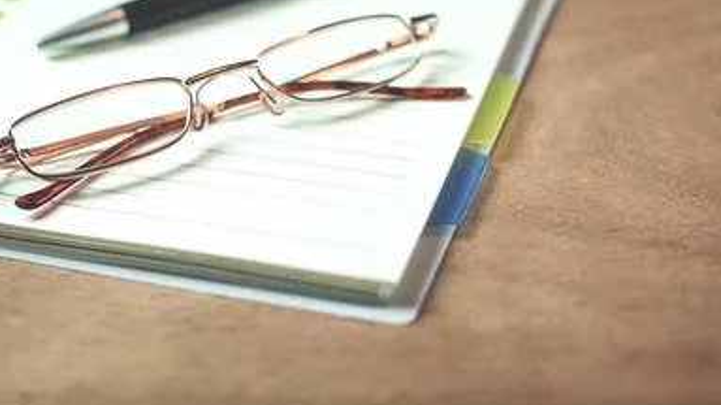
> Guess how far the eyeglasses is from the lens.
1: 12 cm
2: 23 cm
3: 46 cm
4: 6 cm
3
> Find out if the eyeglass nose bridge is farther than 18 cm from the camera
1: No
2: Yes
2
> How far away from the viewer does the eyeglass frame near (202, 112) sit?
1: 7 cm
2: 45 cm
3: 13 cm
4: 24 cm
2
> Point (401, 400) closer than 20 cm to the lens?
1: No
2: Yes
1
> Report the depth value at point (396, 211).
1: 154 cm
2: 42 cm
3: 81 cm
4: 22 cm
2
